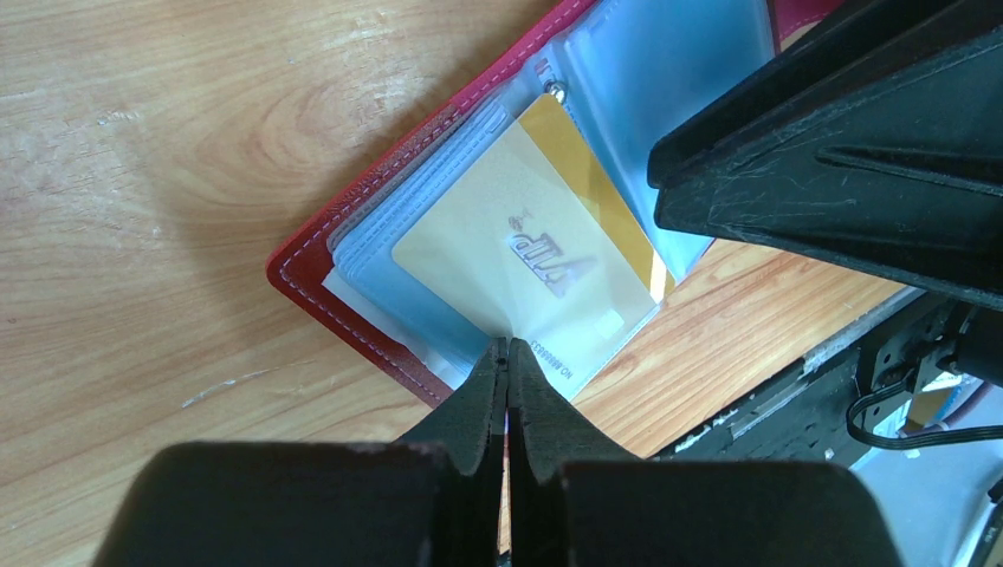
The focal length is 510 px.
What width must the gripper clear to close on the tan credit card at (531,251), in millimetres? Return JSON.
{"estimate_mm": 54}
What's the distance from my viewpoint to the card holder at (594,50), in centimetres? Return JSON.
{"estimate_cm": 12.7}
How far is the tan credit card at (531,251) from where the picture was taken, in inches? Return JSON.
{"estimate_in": 5.5}
